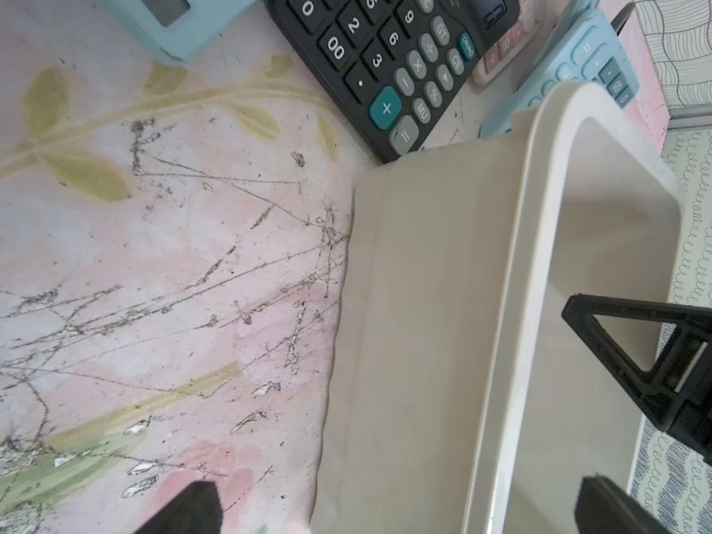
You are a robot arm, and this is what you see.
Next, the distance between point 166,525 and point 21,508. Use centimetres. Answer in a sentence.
It's about 14.5 centimetres.
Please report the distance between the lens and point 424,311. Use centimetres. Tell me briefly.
17.6 centimetres or so.
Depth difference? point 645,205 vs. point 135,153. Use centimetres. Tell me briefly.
6.0 centimetres farther.
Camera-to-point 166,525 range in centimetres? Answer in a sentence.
I'd say 8.1 centimetres.
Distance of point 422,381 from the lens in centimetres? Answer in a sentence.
It's roughly 17.1 centimetres from the lens.
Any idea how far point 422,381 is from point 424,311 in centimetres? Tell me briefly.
About 3.0 centimetres.
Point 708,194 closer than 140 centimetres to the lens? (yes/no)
yes
